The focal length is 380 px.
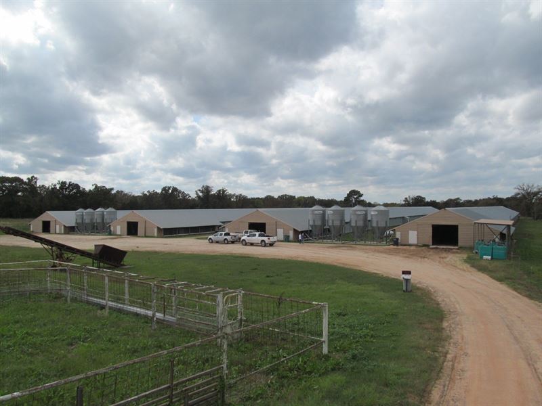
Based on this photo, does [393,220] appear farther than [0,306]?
Yes

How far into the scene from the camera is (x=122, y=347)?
9320 mm

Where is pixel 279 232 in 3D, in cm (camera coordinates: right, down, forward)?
(111, 387, 5031)

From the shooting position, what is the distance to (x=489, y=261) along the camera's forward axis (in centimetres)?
2688

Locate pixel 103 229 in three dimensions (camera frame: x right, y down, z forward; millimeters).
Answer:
(-30730, 4904, 70250)

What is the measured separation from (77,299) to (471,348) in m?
13.7

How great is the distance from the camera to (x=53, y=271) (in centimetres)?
2027

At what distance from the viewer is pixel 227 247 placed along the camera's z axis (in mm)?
40156

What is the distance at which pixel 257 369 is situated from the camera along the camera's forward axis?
7895 millimetres

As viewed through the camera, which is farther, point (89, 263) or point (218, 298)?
point (89, 263)

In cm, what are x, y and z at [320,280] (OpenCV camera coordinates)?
(249, 394, 1945)

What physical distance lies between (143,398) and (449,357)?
6.76 m

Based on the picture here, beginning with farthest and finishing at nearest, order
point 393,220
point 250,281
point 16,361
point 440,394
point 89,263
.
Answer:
point 393,220 > point 89,263 > point 250,281 > point 16,361 > point 440,394

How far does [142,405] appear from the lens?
5.45 metres

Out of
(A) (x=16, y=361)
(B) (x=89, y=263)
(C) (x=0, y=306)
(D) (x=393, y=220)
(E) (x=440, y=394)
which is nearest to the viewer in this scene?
(E) (x=440, y=394)

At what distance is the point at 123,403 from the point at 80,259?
27.4 metres

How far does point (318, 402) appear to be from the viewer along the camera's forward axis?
251 inches

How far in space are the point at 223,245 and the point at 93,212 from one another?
38528mm

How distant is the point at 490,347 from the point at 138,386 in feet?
27.6

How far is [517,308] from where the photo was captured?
14.0 metres

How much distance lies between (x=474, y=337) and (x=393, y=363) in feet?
12.1

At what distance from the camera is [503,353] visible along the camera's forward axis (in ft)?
30.2
